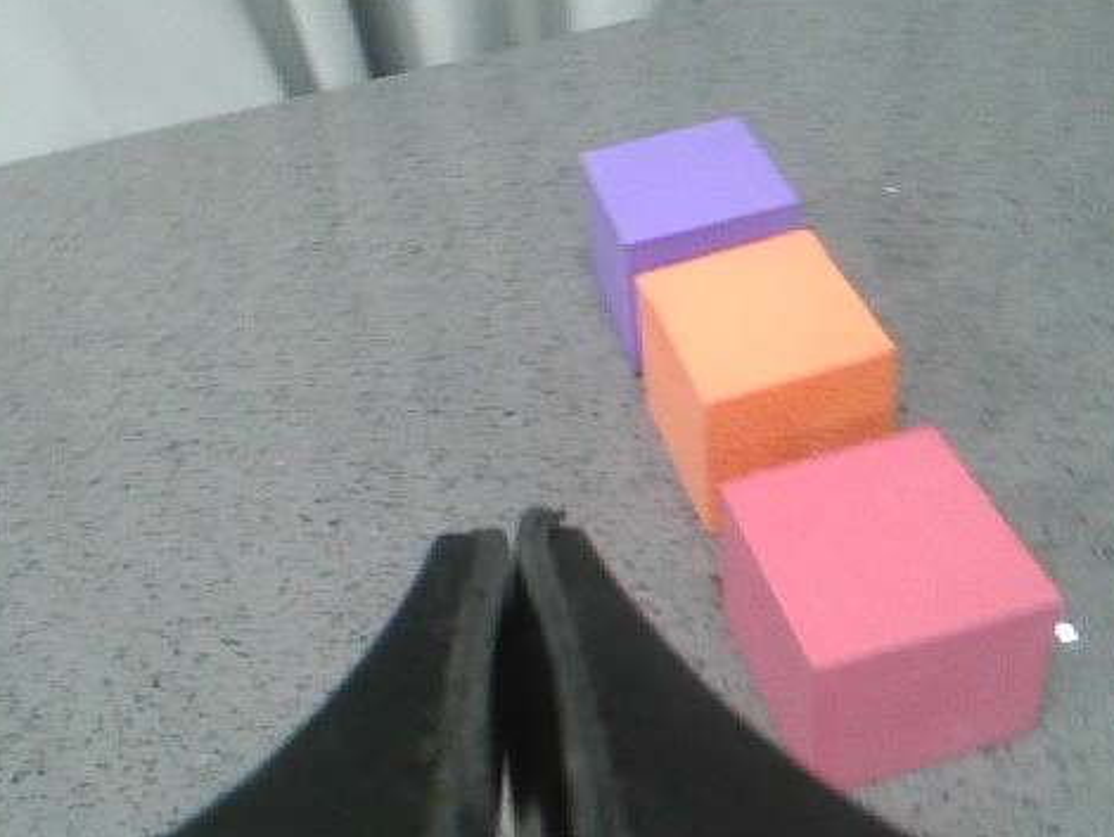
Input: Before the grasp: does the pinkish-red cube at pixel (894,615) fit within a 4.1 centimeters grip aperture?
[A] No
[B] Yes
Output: [A]
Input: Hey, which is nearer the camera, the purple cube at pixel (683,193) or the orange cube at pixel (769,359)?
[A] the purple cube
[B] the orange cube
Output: [B]
